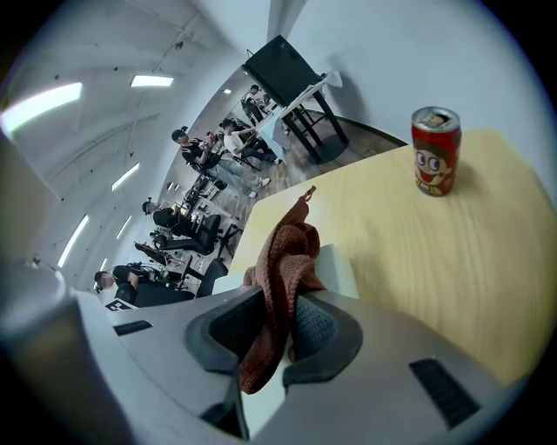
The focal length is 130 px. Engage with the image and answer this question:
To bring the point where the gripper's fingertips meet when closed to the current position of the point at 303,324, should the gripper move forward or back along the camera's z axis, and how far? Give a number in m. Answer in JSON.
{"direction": "back", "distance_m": 0.034}

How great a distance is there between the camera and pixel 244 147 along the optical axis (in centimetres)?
241.4

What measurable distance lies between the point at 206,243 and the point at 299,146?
6.936ft

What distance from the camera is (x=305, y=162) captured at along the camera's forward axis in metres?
1.730

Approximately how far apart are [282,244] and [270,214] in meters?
0.235

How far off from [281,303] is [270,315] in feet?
0.043

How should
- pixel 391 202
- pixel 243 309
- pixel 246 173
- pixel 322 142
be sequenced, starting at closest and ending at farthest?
pixel 243 309 → pixel 391 202 → pixel 322 142 → pixel 246 173

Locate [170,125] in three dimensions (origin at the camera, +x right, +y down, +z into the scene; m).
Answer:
(-3.415, -2.991, 2.945)

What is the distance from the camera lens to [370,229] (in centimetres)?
15.4

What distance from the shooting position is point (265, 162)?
2825 mm

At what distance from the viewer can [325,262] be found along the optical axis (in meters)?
0.119

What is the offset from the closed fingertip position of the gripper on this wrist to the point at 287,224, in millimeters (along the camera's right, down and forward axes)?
(15, -49, 2)

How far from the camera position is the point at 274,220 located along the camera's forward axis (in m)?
0.309

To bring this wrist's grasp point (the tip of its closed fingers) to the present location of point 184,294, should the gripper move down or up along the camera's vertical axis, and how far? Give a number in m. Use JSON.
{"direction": "down", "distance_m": 0.612}

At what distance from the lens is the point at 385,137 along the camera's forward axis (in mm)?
969

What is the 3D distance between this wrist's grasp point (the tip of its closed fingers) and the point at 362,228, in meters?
0.143

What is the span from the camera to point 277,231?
0.103m

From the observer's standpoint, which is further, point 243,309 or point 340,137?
point 340,137

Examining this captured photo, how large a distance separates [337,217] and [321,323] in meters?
0.167

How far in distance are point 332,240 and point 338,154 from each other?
1527mm

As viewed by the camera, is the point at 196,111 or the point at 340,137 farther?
the point at 196,111

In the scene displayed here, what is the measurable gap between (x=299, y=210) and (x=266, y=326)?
0.323 feet

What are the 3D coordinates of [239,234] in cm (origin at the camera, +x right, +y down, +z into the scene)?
(-58.1, 23.2, 197.7)

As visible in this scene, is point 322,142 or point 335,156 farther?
point 322,142

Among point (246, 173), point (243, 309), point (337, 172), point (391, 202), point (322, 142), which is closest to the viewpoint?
point (243, 309)

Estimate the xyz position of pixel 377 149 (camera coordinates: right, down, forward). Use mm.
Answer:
(964, -680, 1001)

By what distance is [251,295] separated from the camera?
0.078 metres
